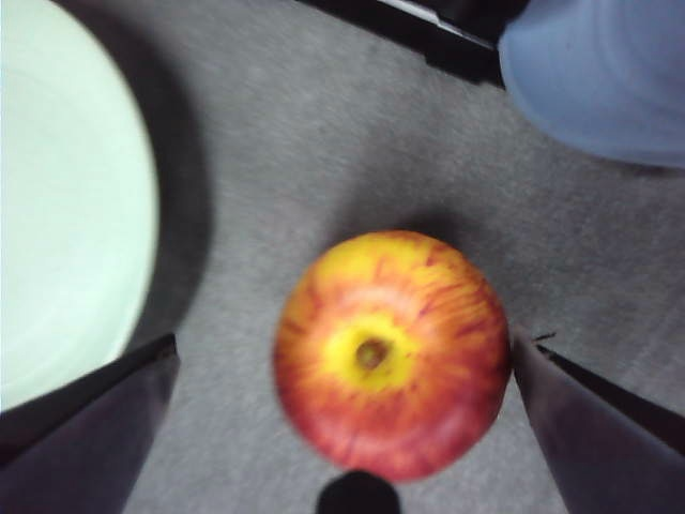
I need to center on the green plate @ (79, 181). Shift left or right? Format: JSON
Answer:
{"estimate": "left"}
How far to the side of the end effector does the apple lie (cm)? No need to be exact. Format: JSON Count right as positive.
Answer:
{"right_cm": 1}
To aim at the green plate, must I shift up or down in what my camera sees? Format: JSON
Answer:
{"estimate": "up"}
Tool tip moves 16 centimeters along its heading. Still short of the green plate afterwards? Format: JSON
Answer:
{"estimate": false}
